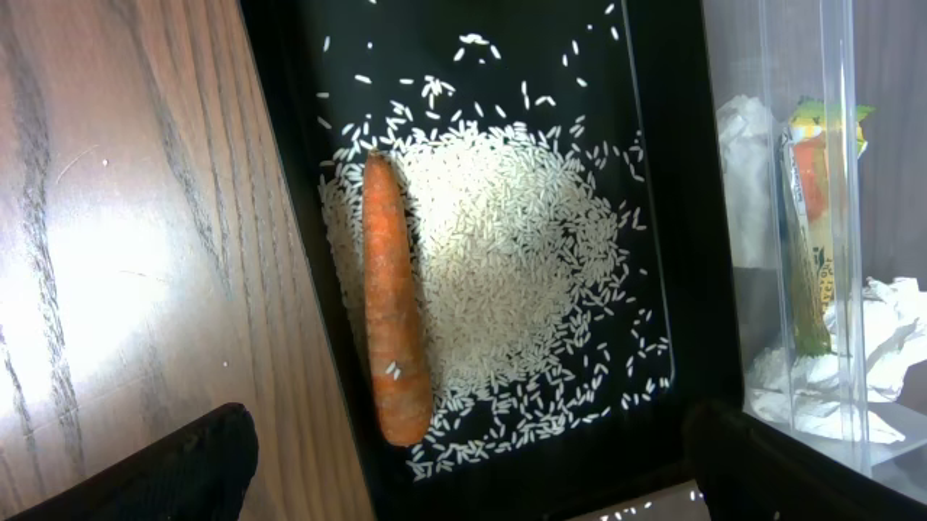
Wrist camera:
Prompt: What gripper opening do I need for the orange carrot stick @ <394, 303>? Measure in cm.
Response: about 2.3 cm

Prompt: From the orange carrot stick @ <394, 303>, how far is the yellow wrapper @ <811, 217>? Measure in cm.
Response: about 21.3 cm

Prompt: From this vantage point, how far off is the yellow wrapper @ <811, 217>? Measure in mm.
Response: about 237 mm

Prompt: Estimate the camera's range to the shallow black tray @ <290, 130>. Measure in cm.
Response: about 20.4 cm

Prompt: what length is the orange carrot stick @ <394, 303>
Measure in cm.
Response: about 13.1 cm

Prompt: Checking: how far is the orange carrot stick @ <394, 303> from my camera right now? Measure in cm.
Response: about 20.3 cm

